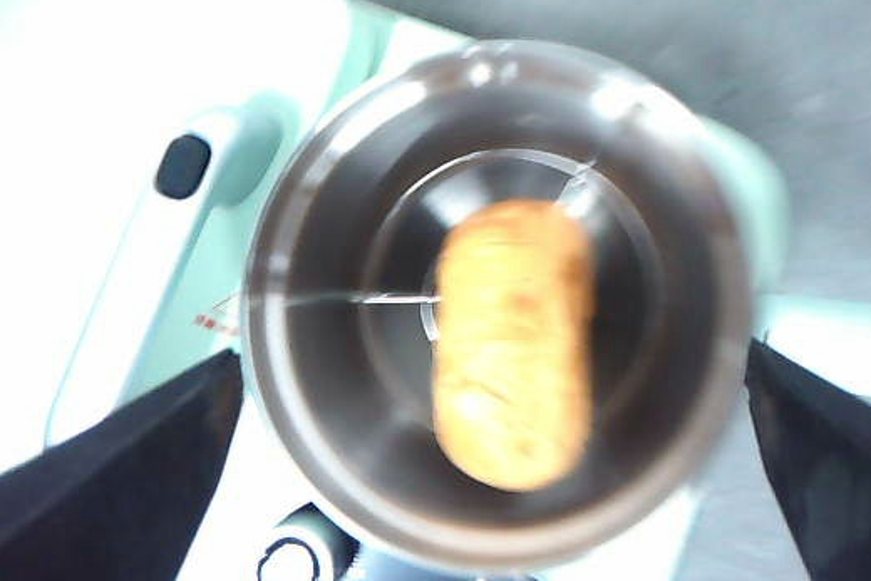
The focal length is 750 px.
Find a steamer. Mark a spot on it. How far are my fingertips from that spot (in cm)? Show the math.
Where the fingertips would meet: at (500, 371), depth ≈ 12.3 cm
Steamer: at (498, 295), depth ≈ 21.9 cm
Ahead = object depth − fingertip depth = 21.9 − 12.3 = 9.6 cm
Right of the fingertips ≈ 0.0 cm
Down from the fingertips ≈ 0.1 cm
Straight-line distance = √(ahead² + right² + down²) = √(9.6² + 0.0² + 0.1²) = 9.6 cm
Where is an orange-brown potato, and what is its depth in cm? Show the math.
Position in the image: (513, 340)
Edge pixels: (511, 487), (515, 200)
Size in the image = √((515 − 511)² + (487 − 200)²) = 287 px
Real size ≈ 8.5 cm
Depth = focal length × real size / size in the image = 750 × 8.5 / 287 = 22.2 cm
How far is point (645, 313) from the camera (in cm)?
24.5
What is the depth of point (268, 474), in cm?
30.1
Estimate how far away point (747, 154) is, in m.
0.30
